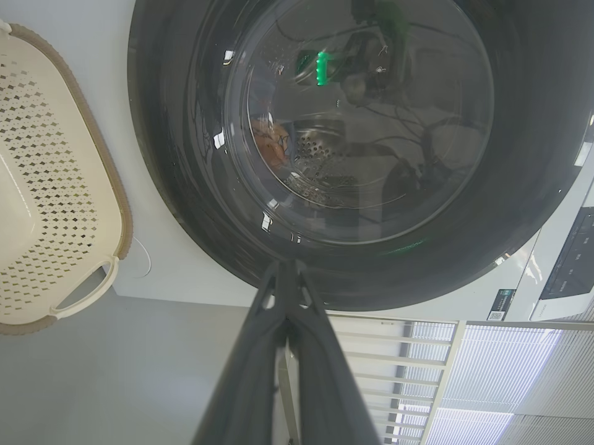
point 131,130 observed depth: 38.0 centimeters.
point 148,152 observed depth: 35.3 centimeters.
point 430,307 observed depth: 46.5 centimeters.
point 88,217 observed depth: 43.1 centimeters.
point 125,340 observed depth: 62.8 centimeters.
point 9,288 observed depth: 35.8 centimeters.
